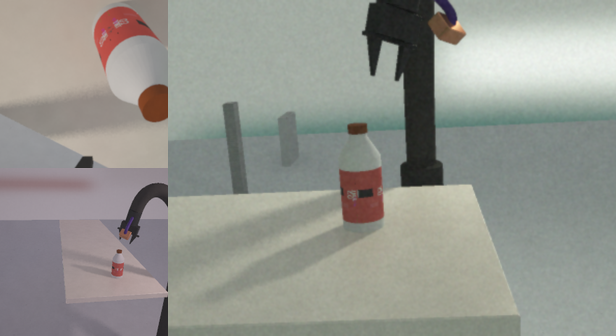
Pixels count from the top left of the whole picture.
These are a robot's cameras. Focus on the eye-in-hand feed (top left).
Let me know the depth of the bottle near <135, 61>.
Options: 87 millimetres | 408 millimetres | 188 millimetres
188 millimetres
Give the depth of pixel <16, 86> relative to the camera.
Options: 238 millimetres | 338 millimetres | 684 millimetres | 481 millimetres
338 millimetres
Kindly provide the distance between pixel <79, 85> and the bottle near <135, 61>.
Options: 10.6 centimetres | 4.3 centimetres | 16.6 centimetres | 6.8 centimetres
16.6 centimetres
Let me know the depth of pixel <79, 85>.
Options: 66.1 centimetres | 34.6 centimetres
34.6 centimetres
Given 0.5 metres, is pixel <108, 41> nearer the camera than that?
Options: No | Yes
Yes
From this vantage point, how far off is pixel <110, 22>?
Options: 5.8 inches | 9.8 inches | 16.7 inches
9.8 inches
